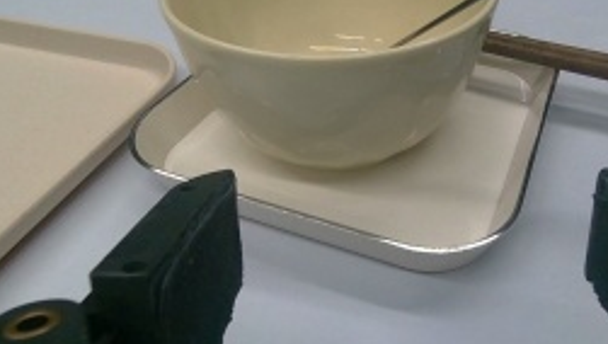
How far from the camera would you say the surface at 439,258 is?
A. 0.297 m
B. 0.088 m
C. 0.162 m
C

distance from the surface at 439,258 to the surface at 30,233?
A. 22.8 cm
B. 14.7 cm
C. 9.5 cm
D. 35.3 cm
B

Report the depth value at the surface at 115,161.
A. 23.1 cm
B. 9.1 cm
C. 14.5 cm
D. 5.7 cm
A

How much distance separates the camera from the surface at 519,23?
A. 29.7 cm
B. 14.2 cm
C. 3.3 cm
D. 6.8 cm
A

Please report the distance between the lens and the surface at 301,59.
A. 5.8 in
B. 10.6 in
A

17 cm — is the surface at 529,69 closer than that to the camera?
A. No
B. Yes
A

